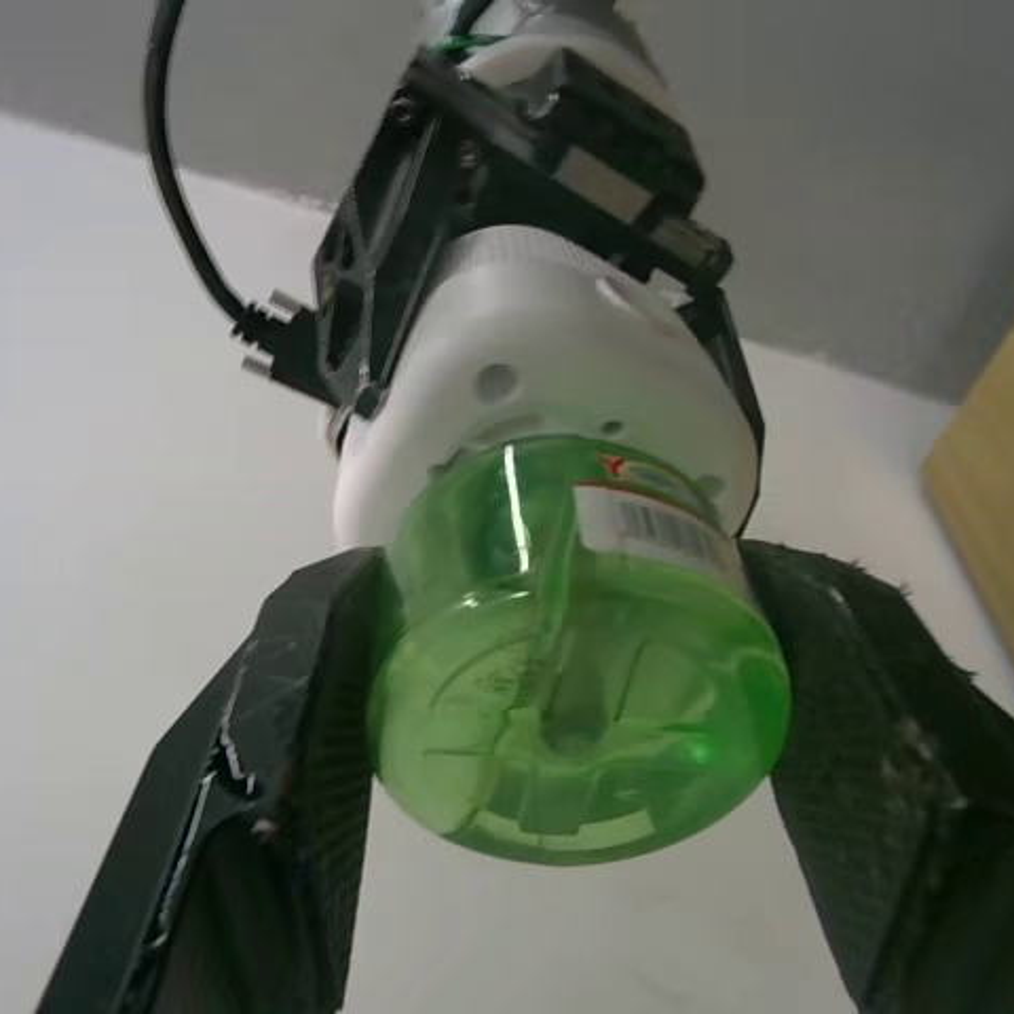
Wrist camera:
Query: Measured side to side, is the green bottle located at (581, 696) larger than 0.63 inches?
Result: yep
